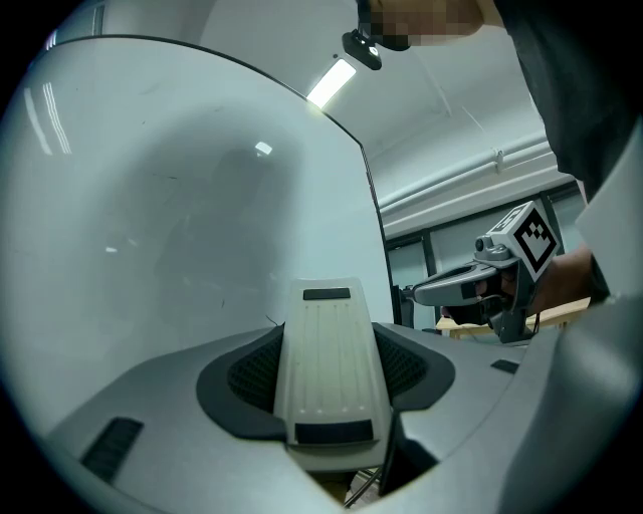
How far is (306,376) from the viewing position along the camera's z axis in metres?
0.072

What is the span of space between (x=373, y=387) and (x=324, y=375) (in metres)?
0.029

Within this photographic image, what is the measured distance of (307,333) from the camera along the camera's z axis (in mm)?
91

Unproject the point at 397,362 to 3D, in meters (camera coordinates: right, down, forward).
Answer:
(0.041, 0.062, 0.070)

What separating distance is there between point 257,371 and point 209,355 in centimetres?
2.8

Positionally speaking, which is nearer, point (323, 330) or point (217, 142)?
point (323, 330)

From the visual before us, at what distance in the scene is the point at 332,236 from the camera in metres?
0.276

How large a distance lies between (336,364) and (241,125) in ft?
1.093

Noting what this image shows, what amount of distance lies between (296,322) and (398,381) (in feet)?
0.237

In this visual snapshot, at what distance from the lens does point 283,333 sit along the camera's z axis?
0.094 meters

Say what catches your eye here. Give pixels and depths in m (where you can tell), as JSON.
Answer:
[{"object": "eraser", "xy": [330, 361], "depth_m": 0.078}, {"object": "board", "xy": [171, 201]}]

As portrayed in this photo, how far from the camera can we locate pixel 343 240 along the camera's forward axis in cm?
29.7

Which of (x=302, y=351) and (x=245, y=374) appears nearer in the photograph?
(x=245, y=374)

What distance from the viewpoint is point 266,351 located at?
0.076 meters

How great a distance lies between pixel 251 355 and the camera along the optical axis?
0.208 ft

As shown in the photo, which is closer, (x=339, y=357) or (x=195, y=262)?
(x=339, y=357)

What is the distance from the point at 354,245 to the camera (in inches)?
12.62

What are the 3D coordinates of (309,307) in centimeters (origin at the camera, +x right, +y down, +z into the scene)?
(-1.0, 3.9, 10.4)
